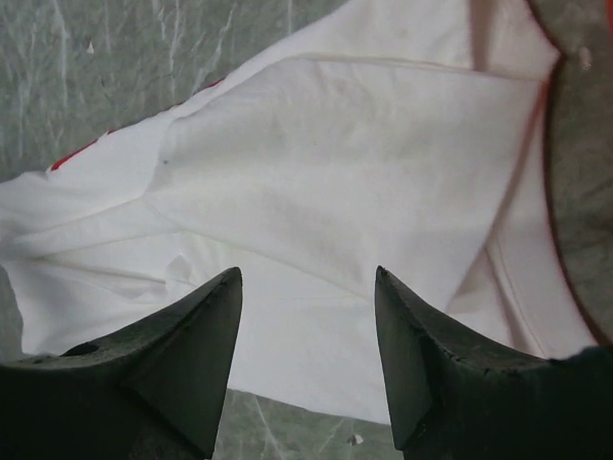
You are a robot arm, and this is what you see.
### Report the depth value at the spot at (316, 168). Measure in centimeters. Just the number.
24.8

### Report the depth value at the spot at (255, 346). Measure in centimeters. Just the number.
31.6

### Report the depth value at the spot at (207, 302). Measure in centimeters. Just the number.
11.0

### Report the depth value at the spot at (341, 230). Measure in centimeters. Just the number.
25.0

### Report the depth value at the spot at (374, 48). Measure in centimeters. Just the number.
19.7

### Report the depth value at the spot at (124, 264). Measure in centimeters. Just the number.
39.6

